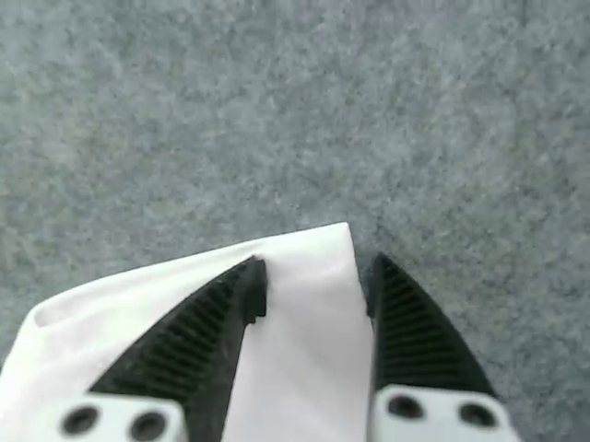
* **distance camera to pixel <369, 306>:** 0.12 m.
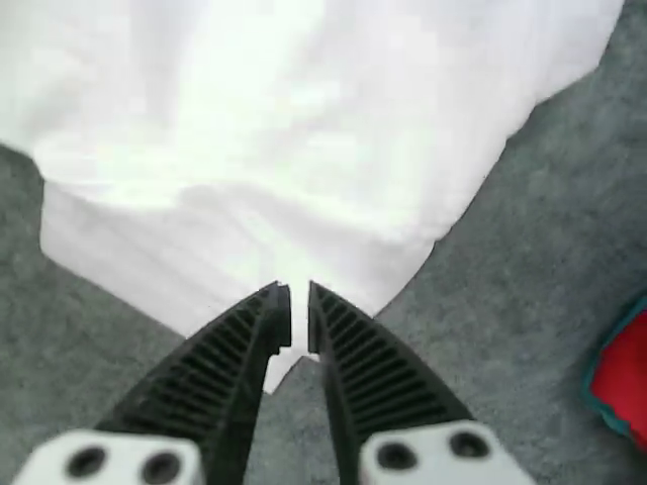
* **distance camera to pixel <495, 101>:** 0.16 m.
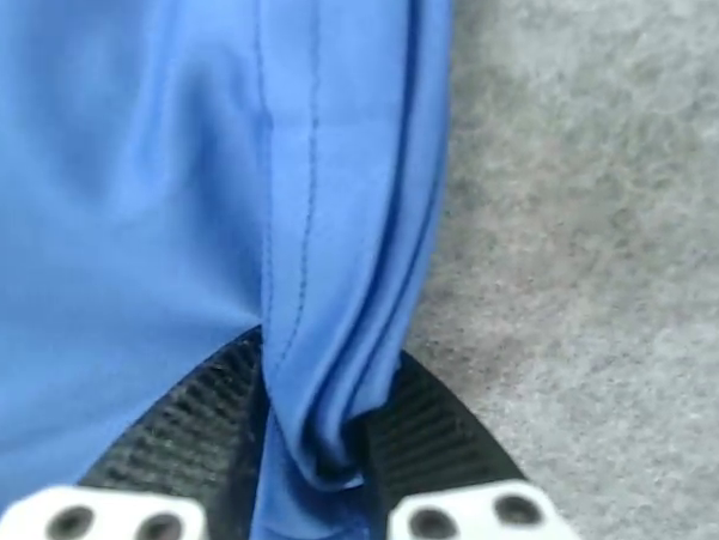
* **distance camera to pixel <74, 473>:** 0.14 m.
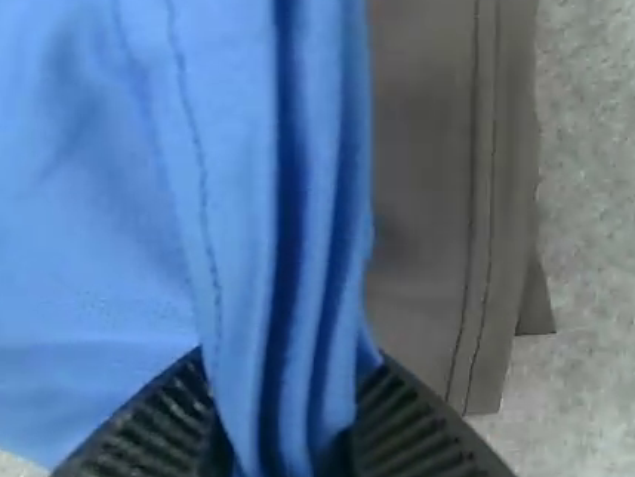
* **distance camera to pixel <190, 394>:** 0.11 m.
